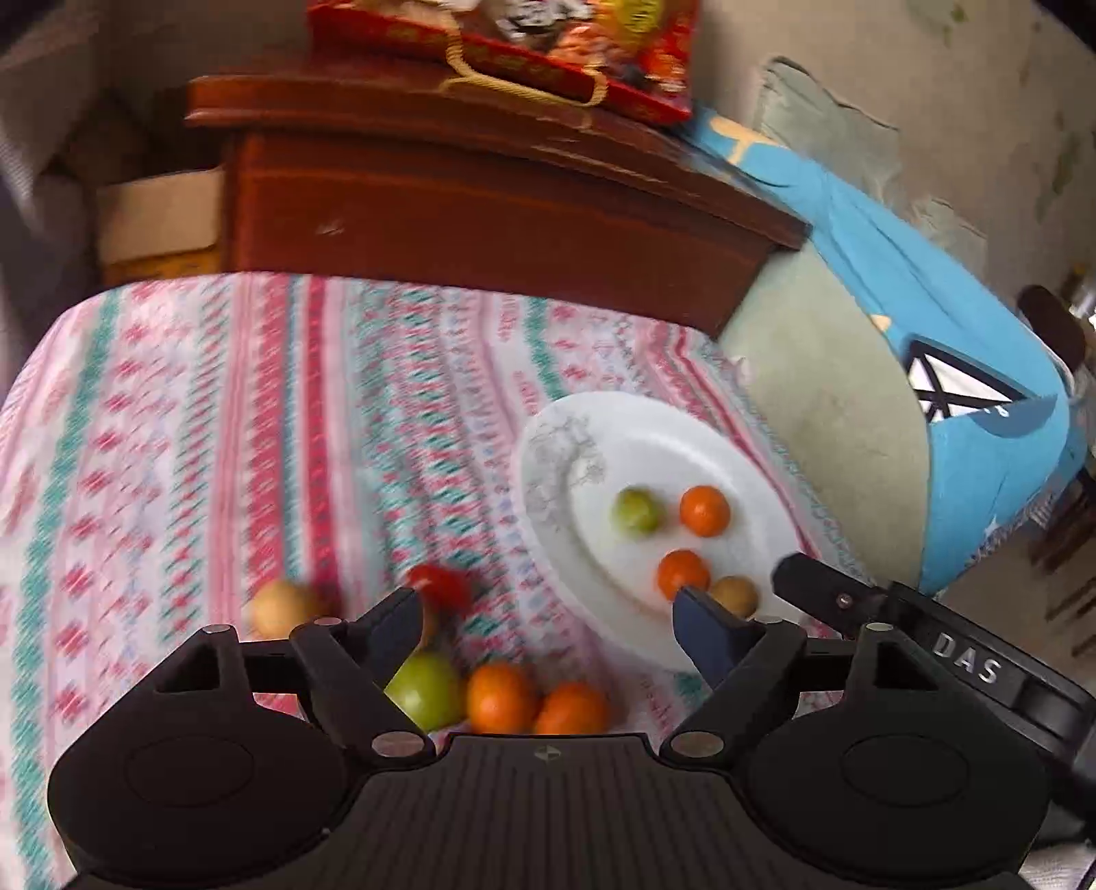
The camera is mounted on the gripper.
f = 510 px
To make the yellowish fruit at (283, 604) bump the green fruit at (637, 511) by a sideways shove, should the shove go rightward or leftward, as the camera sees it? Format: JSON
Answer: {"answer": "rightward"}
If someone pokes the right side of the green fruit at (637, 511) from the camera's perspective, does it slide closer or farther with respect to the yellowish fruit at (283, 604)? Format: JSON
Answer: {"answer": "closer"}
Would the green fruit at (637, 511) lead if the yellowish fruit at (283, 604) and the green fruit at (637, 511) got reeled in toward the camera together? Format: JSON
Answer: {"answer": "no"}
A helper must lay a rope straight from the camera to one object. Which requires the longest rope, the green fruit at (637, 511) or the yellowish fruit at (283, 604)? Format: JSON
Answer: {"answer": "the green fruit"}
